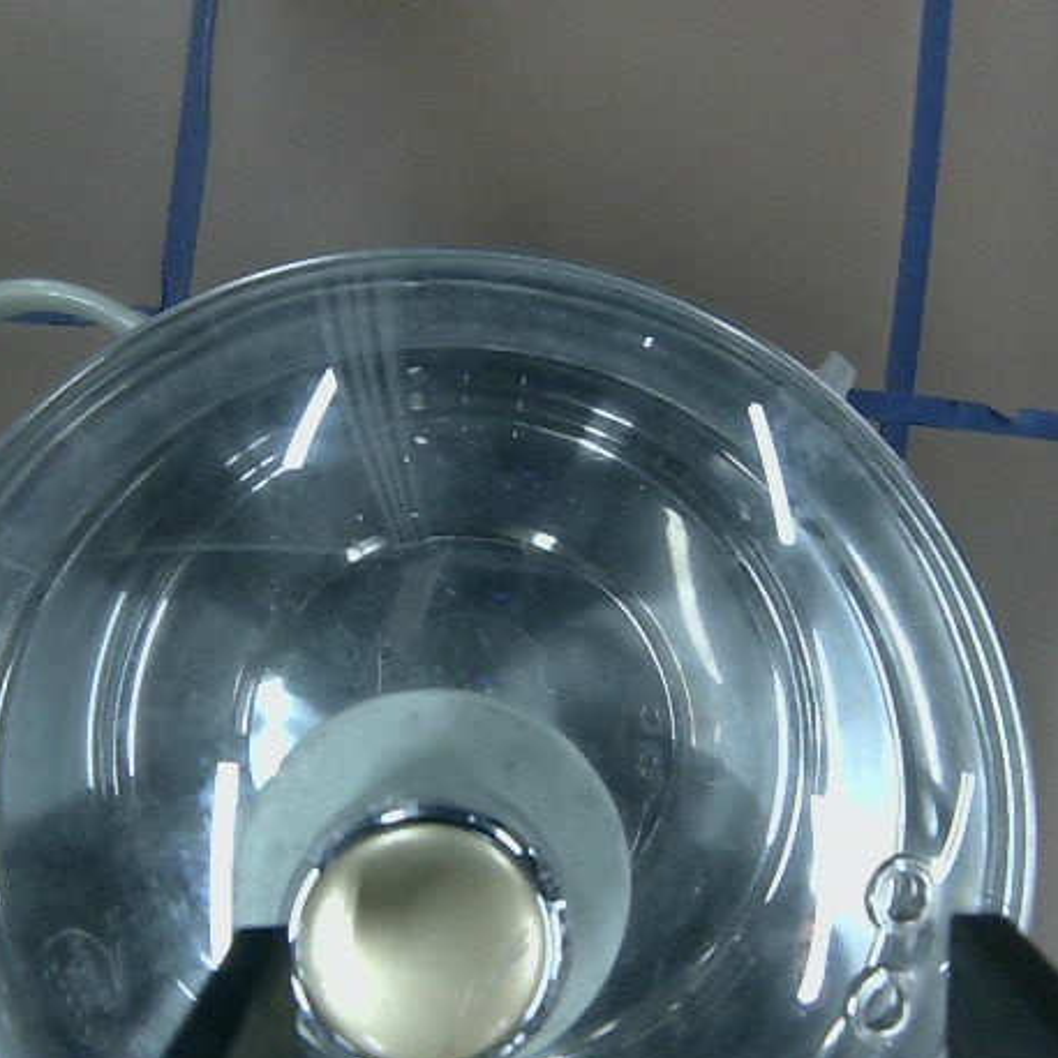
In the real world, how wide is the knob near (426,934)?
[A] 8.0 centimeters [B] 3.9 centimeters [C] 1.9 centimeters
[B] 3.9 centimeters
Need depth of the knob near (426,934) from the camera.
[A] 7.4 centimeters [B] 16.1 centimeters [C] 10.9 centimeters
[B] 16.1 centimeters
